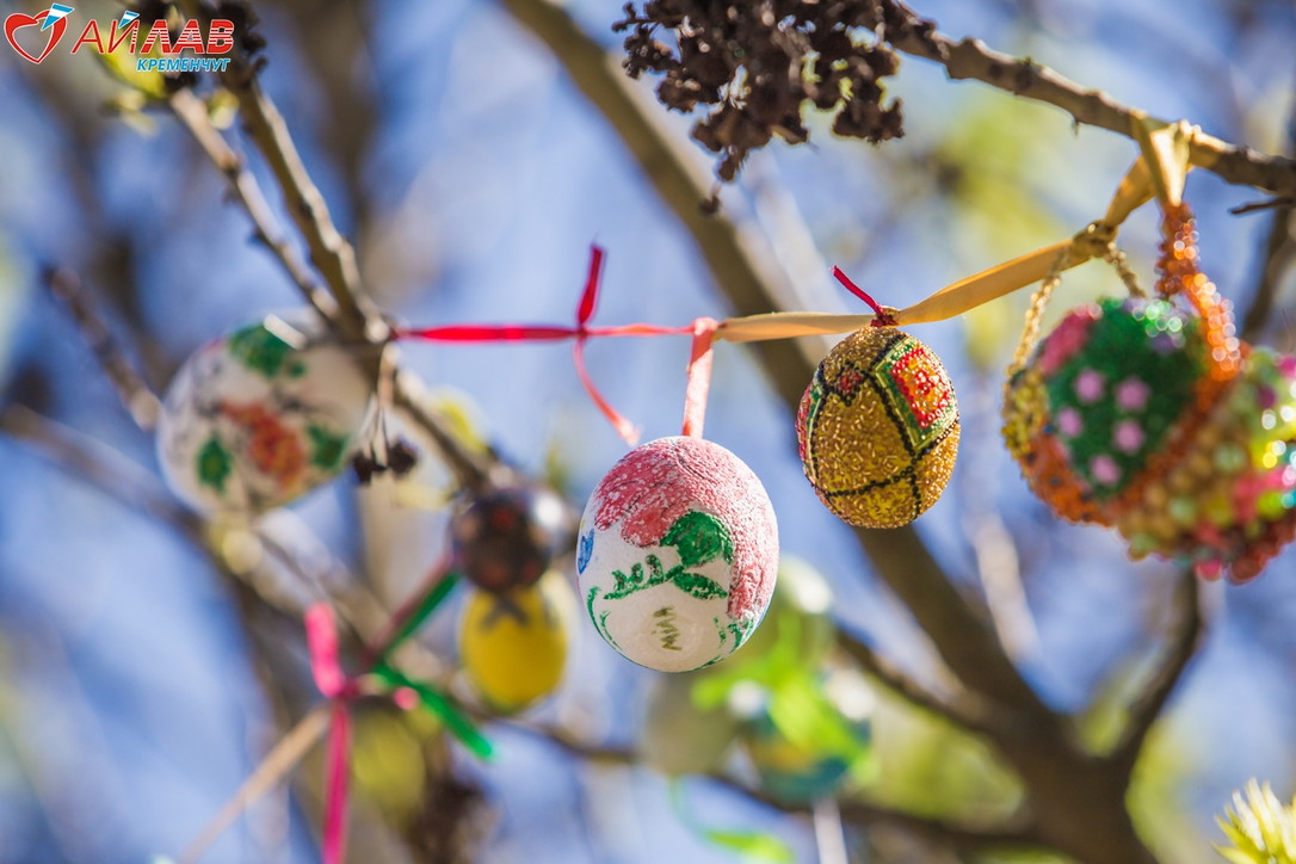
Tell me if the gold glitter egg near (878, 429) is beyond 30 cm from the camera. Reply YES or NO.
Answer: YES
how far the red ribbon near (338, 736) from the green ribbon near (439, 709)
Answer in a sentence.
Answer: The distance of the red ribbon near (338, 736) from the green ribbon near (439, 709) is about 3.8 cm.
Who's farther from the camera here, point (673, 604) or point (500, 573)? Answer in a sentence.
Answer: Measured from the camera, the farther of point (673, 604) and point (500, 573) is point (500, 573).
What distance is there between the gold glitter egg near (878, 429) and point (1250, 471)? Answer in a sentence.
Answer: Measured point to point, the gold glitter egg near (878, 429) and point (1250, 471) are 9.4 cm apart.
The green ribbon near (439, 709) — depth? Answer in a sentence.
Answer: Relative to the camera, the green ribbon near (439, 709) sits at a depth of 60.0 cm.
